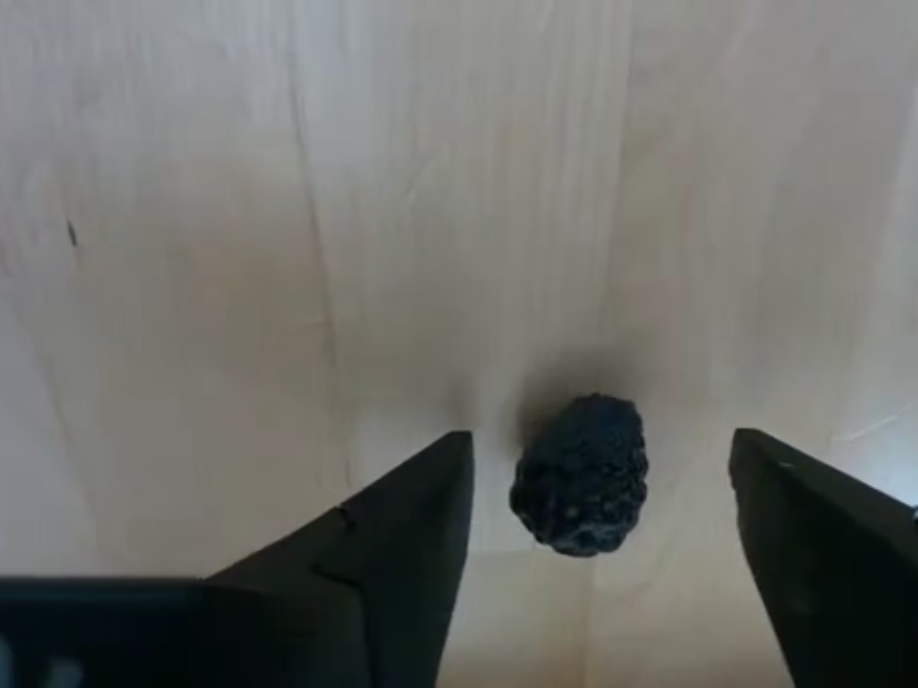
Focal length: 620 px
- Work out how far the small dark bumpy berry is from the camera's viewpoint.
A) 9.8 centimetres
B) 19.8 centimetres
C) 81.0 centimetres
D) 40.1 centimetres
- A)
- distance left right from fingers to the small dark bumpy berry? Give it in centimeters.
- 0.2 centimetres left
